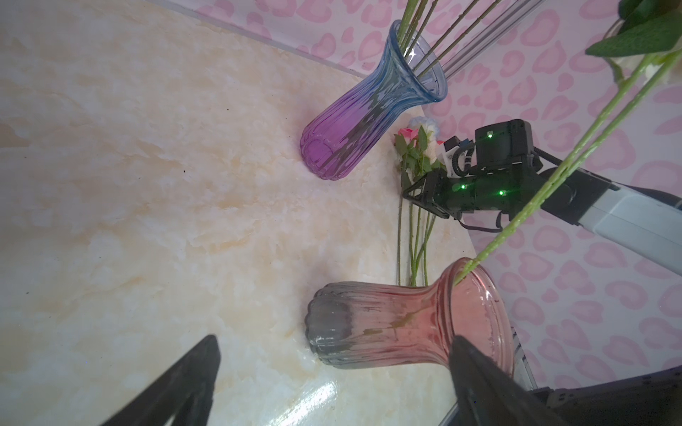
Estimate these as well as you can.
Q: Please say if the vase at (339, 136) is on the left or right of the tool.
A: right
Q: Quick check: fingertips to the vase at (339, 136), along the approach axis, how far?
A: 30.9 cm
